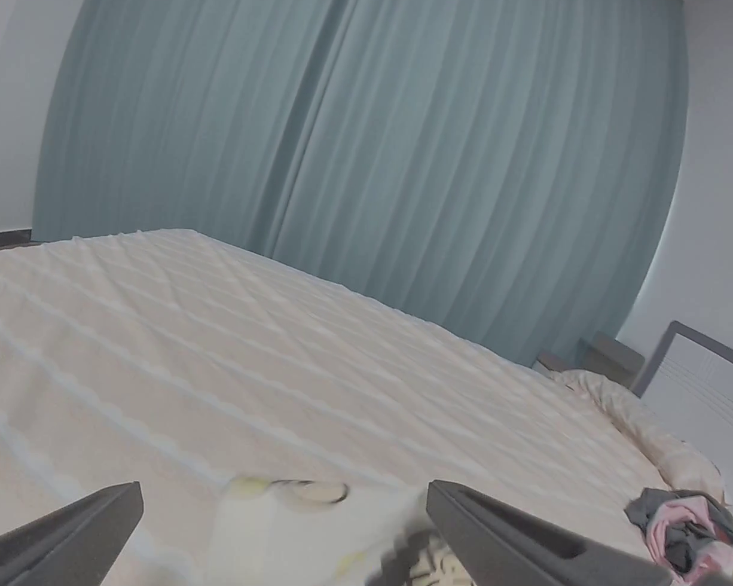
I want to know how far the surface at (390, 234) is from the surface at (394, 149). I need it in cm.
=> 34.2 cm.
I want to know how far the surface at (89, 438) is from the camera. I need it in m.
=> 0.150 m.
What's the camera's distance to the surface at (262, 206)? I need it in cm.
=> 125.9 cm.
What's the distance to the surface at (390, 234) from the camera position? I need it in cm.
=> 130.8 cm.
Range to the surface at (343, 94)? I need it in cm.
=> 118.9 cm.
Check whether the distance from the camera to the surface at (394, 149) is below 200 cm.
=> Yes.
